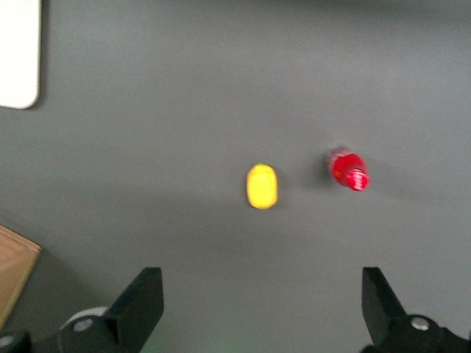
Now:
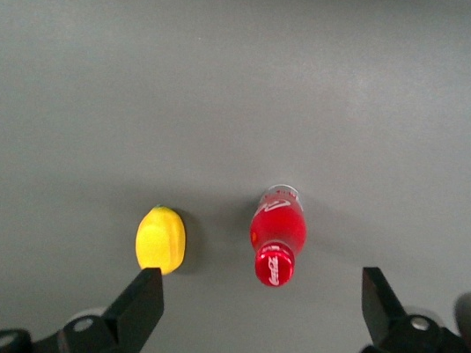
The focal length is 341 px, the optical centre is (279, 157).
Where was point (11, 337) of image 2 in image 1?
on the gripper
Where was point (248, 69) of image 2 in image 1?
[315, 69]
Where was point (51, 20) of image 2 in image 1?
[181, 43]
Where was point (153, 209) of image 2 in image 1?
[255, 165]
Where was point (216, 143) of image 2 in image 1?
[294, 119]
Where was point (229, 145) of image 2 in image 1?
[303, 120]
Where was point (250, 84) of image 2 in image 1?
[316, 79]
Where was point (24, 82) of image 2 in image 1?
[164, 85]
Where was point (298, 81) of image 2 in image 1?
[349, 75]
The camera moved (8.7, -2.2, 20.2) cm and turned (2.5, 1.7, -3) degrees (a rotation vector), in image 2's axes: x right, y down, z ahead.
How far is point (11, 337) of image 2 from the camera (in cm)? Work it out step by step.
Match in image 1: it moves with the camera, so can't triangulate
Depth by eye ≈ 9.2 cm
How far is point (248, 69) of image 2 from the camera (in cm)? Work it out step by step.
Match in image 1: (315, 69)
Lens distortion: small
Without the rotation = (315, 69) rotated by (-2.5, -1.7, 3) degrees = (309, 87)
Shift in x = 309 − 248 = 61 px
Pixels from centre = 309 − 279 = 30 px
Depth = (focal length × move right − pixels from centre × move ahead) / shift = (341 × 8.7 − 30 × 20.2) / 61 = (2966.7 − 606) / 61 = 2360.7 / 61 = 38.7 cm
